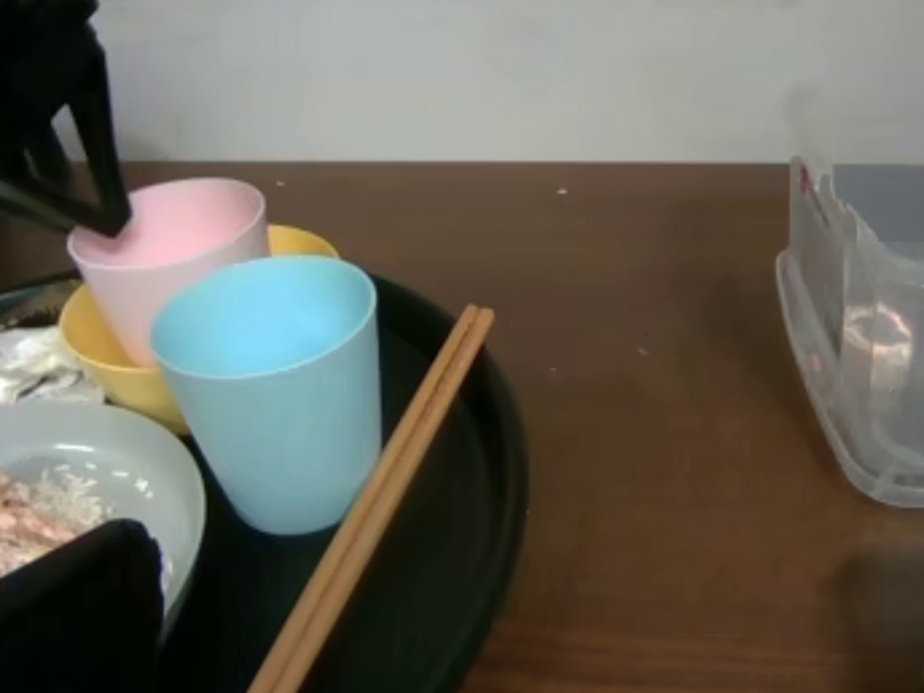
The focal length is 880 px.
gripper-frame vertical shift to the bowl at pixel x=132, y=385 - 125 mm down
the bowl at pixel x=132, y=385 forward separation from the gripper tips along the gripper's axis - 224 mm
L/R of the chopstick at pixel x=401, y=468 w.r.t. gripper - left
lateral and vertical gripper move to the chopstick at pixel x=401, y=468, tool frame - 64 mm left; 138 mm down
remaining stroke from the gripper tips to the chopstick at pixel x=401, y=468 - 189 mm
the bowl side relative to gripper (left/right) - left
